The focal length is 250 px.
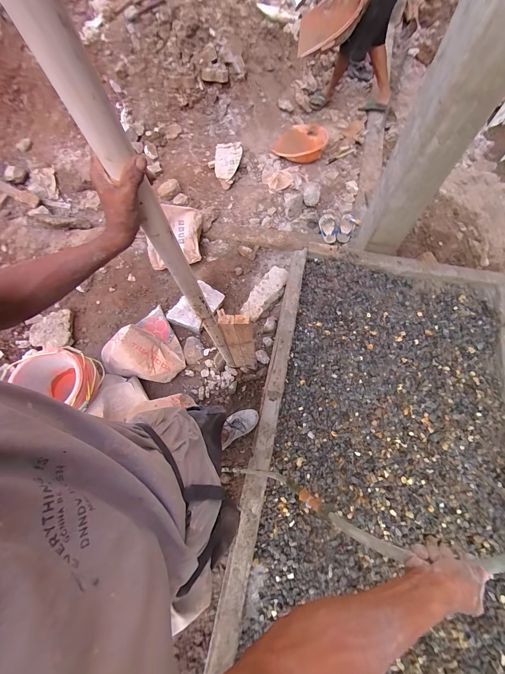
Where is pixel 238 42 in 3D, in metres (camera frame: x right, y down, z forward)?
(-0.085, -1.834, 1.570)

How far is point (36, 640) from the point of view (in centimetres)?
13.8

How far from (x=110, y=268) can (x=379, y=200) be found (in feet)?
5.00

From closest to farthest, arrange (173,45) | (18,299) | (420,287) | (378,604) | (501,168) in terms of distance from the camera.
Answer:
(378,604), (18,299), (420,287), (173,45), (501,168)

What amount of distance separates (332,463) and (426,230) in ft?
4.88

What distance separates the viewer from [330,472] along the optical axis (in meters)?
1.07

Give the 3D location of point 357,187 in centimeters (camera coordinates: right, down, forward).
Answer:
(73.5, -104.6, 176.2)

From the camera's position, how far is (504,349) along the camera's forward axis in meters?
1.24

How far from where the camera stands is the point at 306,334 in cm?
127.3

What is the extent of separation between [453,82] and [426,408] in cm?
117.3

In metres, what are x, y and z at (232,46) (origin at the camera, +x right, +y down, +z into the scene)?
(-0.127, -1.799, 1.563)

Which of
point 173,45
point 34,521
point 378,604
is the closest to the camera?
point 34,521

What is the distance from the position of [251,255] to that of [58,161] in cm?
159.9

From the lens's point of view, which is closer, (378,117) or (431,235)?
(431,235)

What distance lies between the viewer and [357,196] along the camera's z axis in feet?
5.93

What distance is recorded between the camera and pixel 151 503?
303 mm

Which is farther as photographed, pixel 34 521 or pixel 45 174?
pixel 45 174

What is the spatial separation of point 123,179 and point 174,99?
6.698 feet

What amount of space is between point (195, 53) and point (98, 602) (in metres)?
2.35

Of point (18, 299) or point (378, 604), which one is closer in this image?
point (378, 604)

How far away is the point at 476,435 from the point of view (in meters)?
1.08

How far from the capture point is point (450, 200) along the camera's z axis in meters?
1.66

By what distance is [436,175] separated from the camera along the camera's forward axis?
0.99 m
